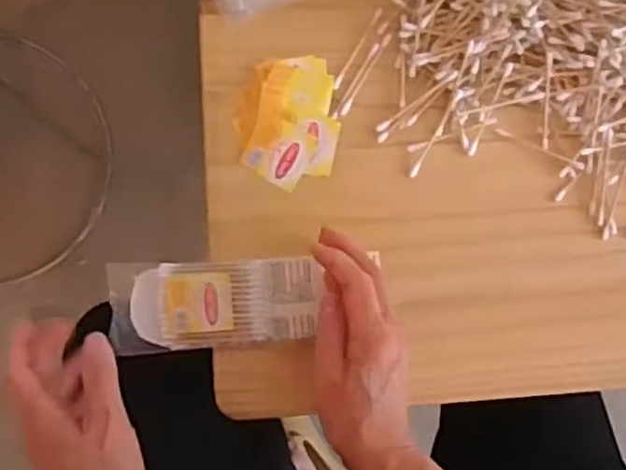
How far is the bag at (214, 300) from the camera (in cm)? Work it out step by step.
Edge pixels: (111, 311), (321, 302)
Physical size ≈ 14.4 cm
Size in pixels = sqrt((321 - 111)^2 + (311 - 302)^2) = 210 px
Focal length ≈ 720 px
Depth = focal length * physical size / size in pixels = 720 * 14.4 / 210 = 49.4 cm
